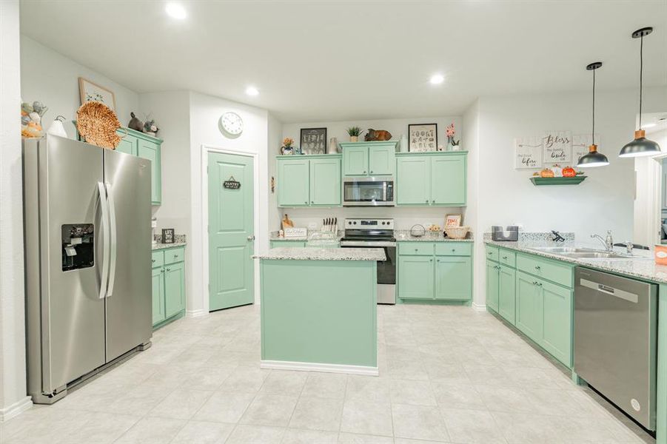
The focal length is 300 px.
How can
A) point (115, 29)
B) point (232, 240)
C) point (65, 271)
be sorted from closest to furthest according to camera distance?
point (65, 271), point (115, 29), point (232, 240)

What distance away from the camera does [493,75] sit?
11.0 ft

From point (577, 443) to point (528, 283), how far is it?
1.49 m

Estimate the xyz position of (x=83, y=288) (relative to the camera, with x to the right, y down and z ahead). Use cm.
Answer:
(-182, 48, 220)

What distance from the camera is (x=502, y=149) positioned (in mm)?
3953

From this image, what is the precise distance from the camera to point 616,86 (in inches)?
142

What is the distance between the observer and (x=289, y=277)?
2484mm

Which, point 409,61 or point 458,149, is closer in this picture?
point 409,61

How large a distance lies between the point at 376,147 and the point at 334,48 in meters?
1.98

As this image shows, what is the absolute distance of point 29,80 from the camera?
2.63 meters

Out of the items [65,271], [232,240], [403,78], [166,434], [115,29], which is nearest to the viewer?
[166,434]

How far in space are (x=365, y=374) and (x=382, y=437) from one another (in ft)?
2.25

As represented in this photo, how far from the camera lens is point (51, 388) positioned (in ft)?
6.59

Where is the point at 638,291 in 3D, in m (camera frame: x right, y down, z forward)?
(1.74, 0.39, 1.72)

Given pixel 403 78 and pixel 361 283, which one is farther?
pixel 403 78

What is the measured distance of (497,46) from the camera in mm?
2758

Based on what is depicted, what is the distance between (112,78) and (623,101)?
19.9 ft

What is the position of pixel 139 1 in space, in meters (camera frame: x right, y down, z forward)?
(-1.41, -1.60, 2.20)

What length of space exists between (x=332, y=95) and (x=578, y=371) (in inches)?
145

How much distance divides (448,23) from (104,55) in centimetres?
317

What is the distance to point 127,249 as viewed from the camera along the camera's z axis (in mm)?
2596

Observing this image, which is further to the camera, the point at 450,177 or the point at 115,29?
the point at 450,177

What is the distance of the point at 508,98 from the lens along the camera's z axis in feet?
12.9
